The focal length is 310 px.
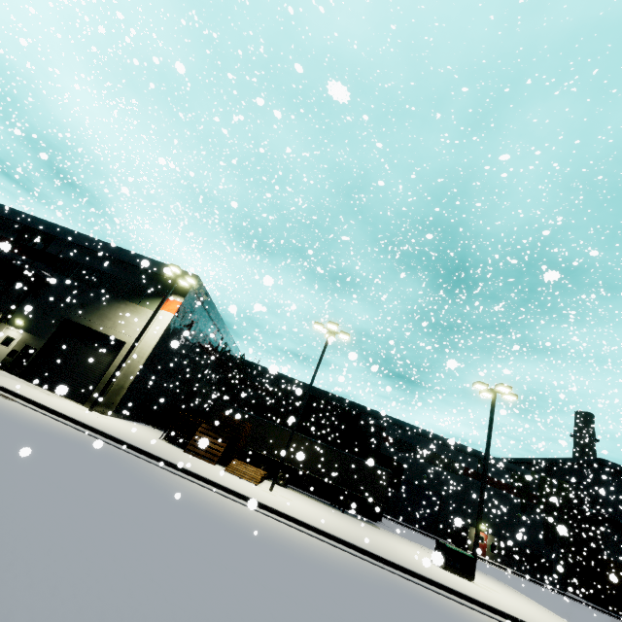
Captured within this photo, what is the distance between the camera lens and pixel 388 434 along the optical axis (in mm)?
40000

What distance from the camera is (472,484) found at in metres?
38.0

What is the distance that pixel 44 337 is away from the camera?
21.4 m

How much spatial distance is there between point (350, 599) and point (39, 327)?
2521cm

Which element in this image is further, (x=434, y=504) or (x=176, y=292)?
(x=434, y=504)

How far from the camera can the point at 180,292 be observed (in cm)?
2300

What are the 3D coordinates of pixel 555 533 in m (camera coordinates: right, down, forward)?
(28.49, 25.88, 36.25)

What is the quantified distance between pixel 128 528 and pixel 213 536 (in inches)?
85.1

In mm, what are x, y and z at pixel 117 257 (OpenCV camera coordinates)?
(-14982, -4168, 24031)

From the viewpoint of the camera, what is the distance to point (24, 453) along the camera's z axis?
5.98 metres

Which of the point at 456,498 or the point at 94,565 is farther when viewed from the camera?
the point at 456,498

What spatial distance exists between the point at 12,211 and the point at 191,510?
3041 centimetres

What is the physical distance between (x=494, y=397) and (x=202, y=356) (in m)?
24.4

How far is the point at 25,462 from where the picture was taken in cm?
705

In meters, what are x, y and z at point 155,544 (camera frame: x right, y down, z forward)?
(-2.86, 4.28, 5.70)

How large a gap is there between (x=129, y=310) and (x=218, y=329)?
9811mm

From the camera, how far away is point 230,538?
7.66 metres

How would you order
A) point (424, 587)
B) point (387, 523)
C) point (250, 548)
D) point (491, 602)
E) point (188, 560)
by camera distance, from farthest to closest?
point (387, 523), point (491, 602), point (424, 587), point (250, 548), point (188, 560)

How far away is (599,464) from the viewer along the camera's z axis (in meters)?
39.7

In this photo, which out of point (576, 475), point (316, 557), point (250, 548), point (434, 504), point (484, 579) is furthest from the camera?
point (576, 475)

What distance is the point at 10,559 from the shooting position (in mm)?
3744

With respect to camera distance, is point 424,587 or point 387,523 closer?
point 424,587

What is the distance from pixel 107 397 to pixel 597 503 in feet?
180
